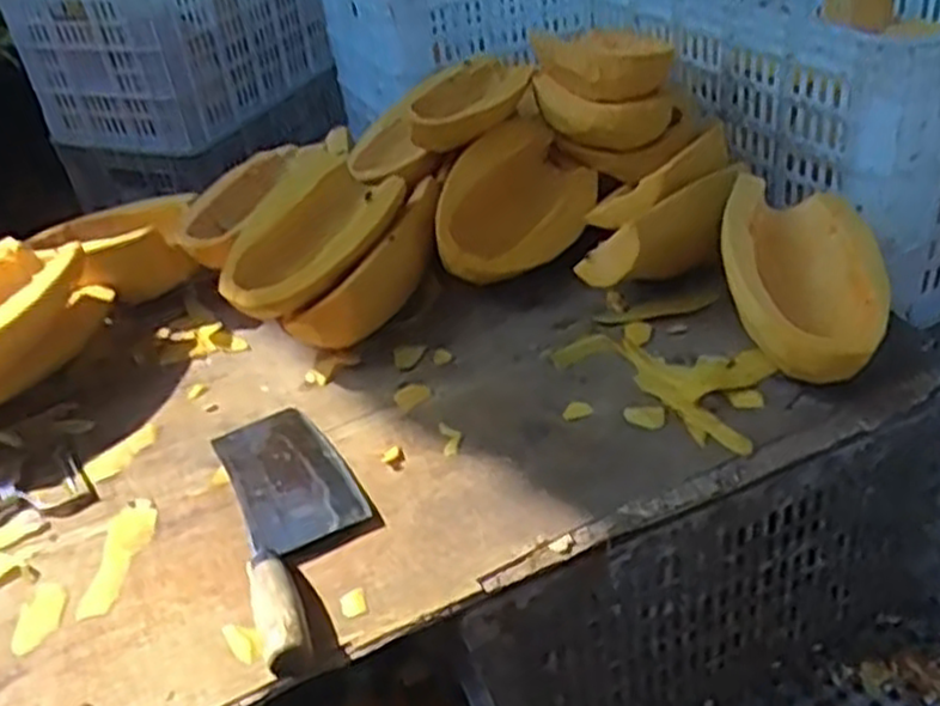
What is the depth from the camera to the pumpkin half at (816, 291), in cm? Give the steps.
Opposite edges: (816, 193), (816, 383)
Physical size across the line of sight ≈ 15.2 cm
Apparent size = 383 - 193 = 190 px
Focal length ≈ 890 px
Distance = focal length * physical size / apparent size = 890 * 15.2 / 190 = 71.2 cm
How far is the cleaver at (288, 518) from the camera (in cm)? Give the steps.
Opposite edges: (254, 421), (312, 664)
Physical size across the line of sight ≈ 17.6 cm
Apparent size = sqrt((312 - 254)^2 + (664 - 421)^2) = 250 px
Distance = focal length * physical size / apparent size = 890 * 17.6 / 250 = 62.7 cm
